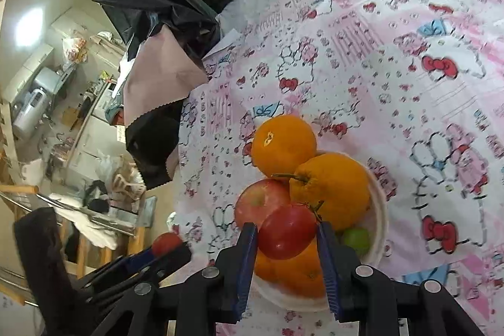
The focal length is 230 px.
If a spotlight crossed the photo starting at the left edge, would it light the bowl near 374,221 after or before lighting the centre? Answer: after
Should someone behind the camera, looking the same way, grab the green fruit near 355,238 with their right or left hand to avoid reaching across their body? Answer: right
